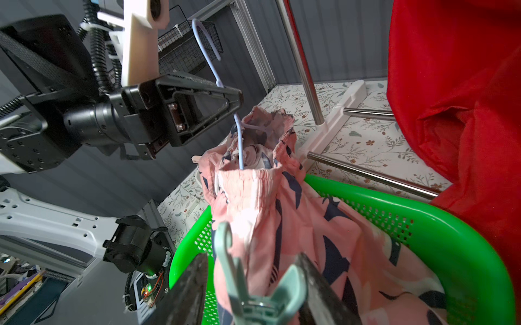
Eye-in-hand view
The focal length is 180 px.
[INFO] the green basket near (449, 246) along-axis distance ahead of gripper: 0.071 metres
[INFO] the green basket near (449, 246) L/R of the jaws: right
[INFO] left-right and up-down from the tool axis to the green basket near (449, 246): 0.203 metres to the right, 0.072 metres down
